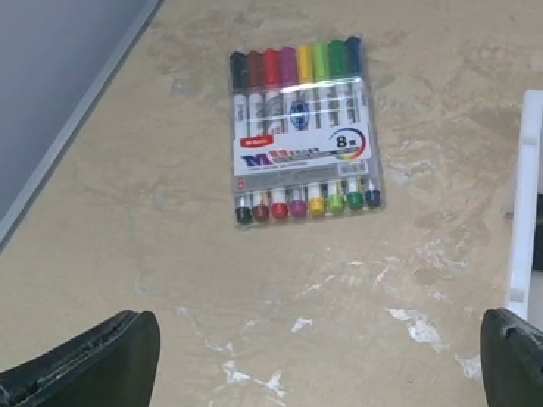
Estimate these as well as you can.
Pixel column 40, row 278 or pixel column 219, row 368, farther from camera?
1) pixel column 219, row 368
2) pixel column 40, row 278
2
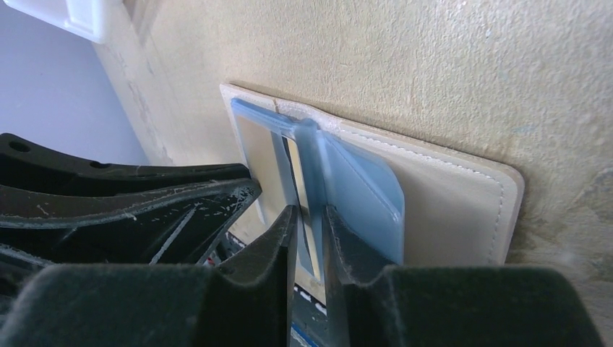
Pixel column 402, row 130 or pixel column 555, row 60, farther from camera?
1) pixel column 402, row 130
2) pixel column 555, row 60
1
